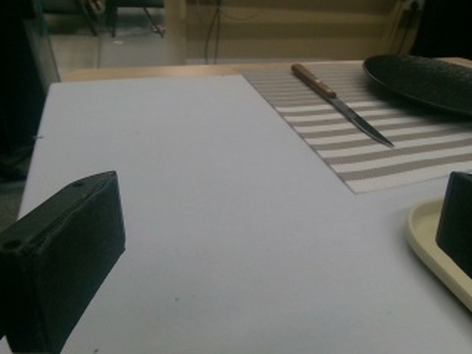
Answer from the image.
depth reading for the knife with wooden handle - 422 millimetres
